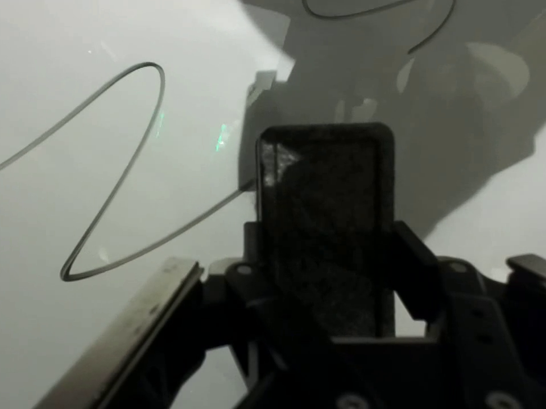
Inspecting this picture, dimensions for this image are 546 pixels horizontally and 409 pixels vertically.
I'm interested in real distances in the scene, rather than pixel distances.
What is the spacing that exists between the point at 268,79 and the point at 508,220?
0.562ft

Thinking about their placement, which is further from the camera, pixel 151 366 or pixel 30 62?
pixel 30 62

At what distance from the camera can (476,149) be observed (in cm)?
26.0

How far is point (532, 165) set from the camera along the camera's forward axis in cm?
26.2

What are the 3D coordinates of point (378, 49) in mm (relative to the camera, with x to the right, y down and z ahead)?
(62, -92, 251)

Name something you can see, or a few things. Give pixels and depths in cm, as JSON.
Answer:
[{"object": "eraser", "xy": [329, 181], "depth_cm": 14.6}]

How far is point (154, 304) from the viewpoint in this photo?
10.4 cm

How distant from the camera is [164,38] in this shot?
0.790ft

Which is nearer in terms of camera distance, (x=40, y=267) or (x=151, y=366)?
(x=151, y=366)

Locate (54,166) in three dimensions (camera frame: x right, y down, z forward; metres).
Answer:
(-0.128, -0.022, 0.240)

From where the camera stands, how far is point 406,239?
0.150 m

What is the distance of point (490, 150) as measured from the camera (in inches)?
10.24

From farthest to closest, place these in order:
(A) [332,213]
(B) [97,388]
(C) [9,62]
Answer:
(C) [9,62] > (A) [332,213] > (B) [97,388]

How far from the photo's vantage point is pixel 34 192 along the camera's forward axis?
0.240 meters

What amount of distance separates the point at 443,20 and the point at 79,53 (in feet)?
0.702

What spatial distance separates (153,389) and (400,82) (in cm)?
22.5

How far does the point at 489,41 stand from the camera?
0.832ft
